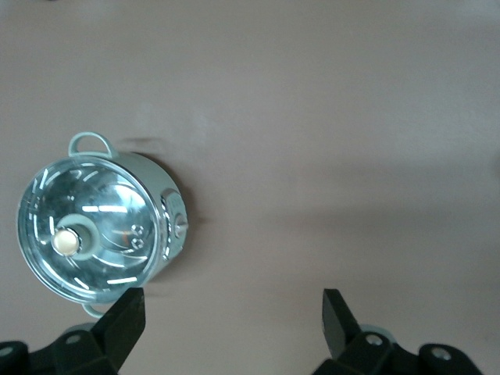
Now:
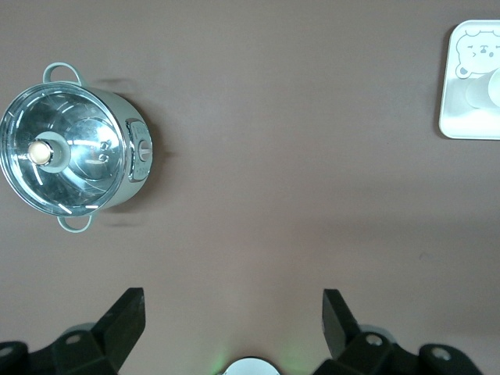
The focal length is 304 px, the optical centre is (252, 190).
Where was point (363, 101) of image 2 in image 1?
[423, 163]
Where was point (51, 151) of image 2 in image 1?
[79, 239]
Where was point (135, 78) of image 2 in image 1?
[166, 137]
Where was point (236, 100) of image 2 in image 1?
[279, 162]
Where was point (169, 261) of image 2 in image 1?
[201, 335]
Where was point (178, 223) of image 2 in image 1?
[212, 295]
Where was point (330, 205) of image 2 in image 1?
[383, 277]
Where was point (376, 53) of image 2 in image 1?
[438, 111]
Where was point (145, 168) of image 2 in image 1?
[180, 244]
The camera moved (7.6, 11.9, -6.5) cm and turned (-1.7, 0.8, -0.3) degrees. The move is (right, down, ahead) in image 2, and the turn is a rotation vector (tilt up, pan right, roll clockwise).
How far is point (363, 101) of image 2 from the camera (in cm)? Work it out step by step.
In image 1: (423, 163)
Lens distortion: small
Without the rotation = (423, 163) rotated by (1.7, -0.8, 0.3) degrees = (418, 155)
Disparity in x = 418 - 363 = 55 px
Pixels from centre = 418 - 252 = 166 px
Depth = (focal length * move right - pixels from centre * move ahead) / disparity = (304 * 7.6 - 166 * (-6.5)) / 55 = (2310.4 - (-1079)) / 55 = 3389.4 / 55 = 61.6 cm
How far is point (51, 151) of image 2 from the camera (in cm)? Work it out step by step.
In image 1: (79, 239)
Lens distortion: small
Without the rotation = (79, 239) rotated by (1.7, -0.8, 0.3) degrees = (74, 229)
Disparity in y = 229 - 151 = 78 px
Pixels from centre = 229 - 190 = 39 px
Depth = (focal length * move down - pixels from centre * move ahead) / disparity = (304 * 11.9 - 39 * (-6.5)) / 78 = (3617.6 - (-253.5)) / 78 = 3871.1 / 78 = 49.6 cm
